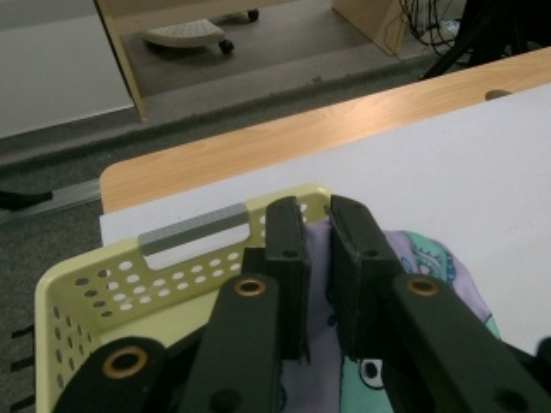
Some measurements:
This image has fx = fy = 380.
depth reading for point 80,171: 125.7 cm
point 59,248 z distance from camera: 106.1 cm
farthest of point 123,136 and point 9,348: point 123,136
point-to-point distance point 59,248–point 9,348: 28.1 cm
